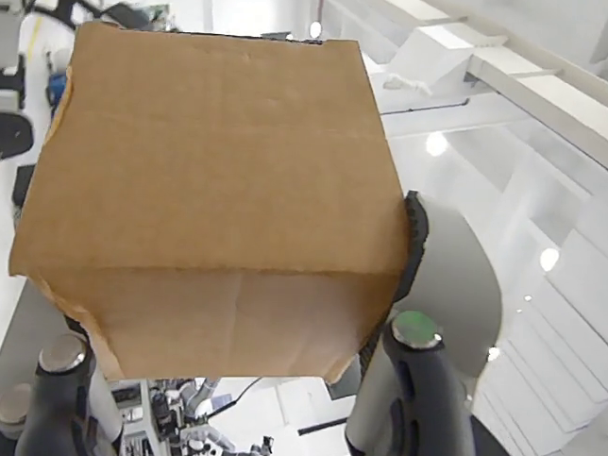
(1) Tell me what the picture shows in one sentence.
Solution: A gripper with dark and light grey parts holds a brown cardboard box in a bright white room, with cluttered equipment in the background.
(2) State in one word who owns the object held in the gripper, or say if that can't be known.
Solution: Unknown
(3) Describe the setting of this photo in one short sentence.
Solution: It is a bright indoor space with white walls and ceiling lights, and it looks like a lab or workshop.
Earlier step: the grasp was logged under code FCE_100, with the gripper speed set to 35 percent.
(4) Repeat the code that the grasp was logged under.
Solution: FCE_100
(5) Grasp planning: width of the carton @ (208, 196) in centimeters?
Solution: A gripper closing on the carton @ (208, 196) needs an opening of about 7.8 cm.
